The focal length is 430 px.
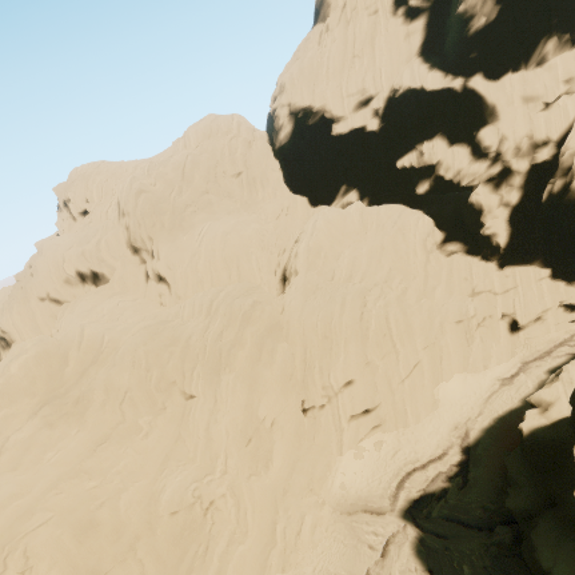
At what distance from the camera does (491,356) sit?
117 feet

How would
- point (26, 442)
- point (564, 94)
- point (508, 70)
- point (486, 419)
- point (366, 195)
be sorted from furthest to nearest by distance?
point (366, 195) > point (508, 70) > point (564, 94) > point (486, 419) > point (26, 442)

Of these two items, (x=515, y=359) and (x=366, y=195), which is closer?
(x=515, y=359)

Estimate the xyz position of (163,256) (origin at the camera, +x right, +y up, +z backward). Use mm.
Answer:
(-11990, 2832, -40591)

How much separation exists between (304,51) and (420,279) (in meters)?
32.3

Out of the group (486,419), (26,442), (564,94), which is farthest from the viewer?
(564,94)

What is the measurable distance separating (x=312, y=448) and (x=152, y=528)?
12.0 meters

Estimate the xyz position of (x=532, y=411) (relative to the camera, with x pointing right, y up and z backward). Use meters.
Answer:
(13.14, -6.76, -23.32)

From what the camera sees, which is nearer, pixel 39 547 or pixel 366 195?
pixel 39 547

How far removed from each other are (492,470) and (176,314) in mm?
25648

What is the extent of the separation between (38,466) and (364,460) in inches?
839

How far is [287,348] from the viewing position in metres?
30.9

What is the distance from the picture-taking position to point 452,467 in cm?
2781

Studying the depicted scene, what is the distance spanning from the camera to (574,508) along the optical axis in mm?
19576

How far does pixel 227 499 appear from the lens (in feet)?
83.9

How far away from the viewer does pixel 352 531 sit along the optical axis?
992 inches

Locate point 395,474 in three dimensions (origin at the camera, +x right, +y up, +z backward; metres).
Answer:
(7.24, -12.71, -28.42)

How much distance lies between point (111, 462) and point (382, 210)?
33296 mm

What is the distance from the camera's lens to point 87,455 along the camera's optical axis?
24.8 metres

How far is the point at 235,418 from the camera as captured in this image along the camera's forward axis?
2730 centimetres

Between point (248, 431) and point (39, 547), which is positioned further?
point (248, 431)

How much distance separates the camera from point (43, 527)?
20.4m

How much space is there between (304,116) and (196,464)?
127 feet
